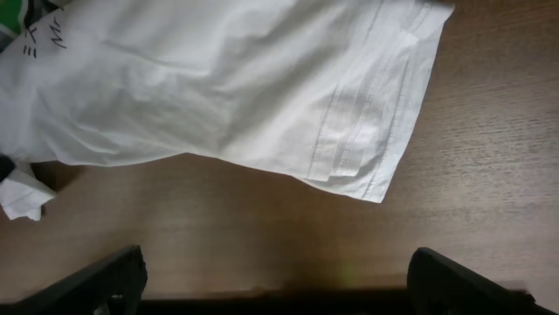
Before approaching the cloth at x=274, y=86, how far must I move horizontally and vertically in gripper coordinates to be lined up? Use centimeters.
0.3 centimetres left, 2.3 centimetres up.
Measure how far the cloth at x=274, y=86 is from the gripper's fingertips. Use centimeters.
18.8 centimetres.
